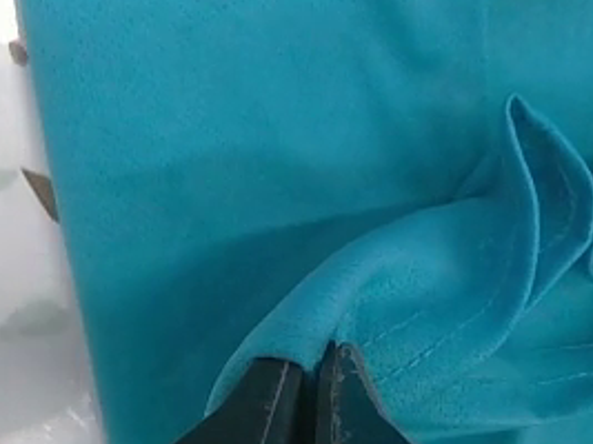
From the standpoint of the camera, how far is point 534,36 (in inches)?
8.41

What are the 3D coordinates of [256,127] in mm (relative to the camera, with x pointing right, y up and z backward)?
(-8, 21, -191)

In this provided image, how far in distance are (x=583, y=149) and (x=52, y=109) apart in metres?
0.132

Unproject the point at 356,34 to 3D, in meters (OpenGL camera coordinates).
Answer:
(0.014, 0.043, -0.197)

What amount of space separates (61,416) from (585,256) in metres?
0.119

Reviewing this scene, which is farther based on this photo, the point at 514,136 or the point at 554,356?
the point at 554,356

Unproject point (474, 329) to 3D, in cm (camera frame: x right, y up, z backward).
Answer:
(3.4, -2.1, -16.5)

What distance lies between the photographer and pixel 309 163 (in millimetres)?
196

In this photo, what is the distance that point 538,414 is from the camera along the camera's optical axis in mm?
194

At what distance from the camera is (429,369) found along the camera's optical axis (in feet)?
0.538

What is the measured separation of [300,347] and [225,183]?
63 millimetres

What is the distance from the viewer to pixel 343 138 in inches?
7.82

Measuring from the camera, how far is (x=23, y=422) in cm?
18.5

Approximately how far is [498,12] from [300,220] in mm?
72

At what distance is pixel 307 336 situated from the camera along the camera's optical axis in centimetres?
13.9

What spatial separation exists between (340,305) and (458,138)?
0.075 m

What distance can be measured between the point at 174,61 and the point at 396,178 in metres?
0.059

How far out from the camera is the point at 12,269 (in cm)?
17.9

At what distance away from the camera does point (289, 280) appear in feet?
0.640
